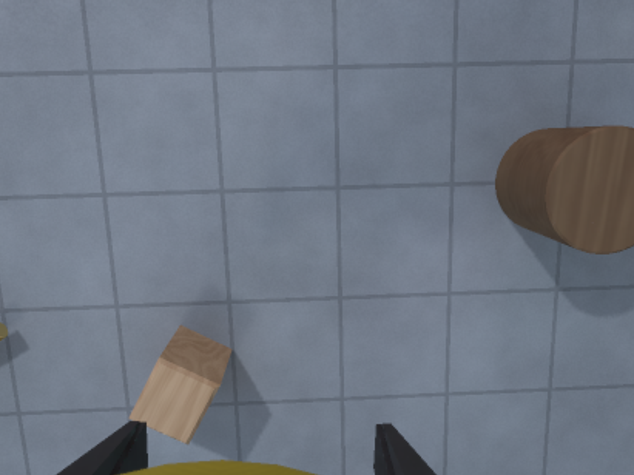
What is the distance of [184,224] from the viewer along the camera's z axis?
213 millimetres

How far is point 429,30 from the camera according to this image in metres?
0.200

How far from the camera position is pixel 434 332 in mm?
226

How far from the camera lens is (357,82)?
0.203m

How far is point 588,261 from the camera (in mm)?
221

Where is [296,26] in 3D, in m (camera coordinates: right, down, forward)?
(-0.008, -0.084, 0.199)

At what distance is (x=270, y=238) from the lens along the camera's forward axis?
21.5 cm

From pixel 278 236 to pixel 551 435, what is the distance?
0.162m

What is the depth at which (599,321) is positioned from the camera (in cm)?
22.7

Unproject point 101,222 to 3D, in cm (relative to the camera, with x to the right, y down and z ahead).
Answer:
(-9.1, -0.6, 21.2)

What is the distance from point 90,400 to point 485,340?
182 mm

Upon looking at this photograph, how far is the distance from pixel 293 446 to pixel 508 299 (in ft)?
0.395

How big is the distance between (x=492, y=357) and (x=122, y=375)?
169 mm

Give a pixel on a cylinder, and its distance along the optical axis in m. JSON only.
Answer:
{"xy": [586, 185], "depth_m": 0.167}

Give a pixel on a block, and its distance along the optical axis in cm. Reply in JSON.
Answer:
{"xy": [182, 384], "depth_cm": 18.8}

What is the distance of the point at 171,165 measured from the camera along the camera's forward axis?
20.8cm
